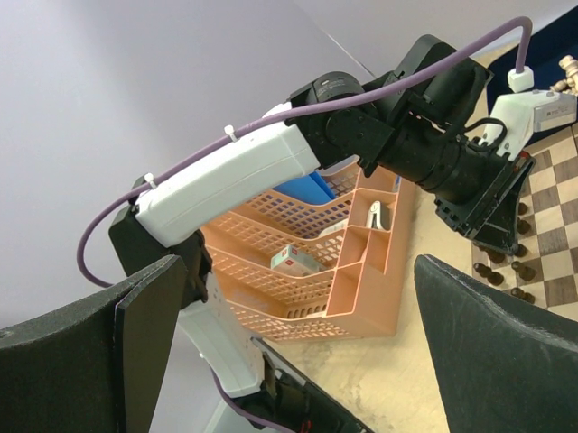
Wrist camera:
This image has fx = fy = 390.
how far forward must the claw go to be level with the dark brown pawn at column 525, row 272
144 mm.
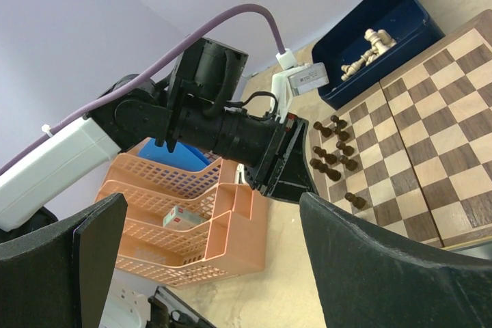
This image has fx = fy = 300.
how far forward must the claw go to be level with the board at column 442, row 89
225 mm.
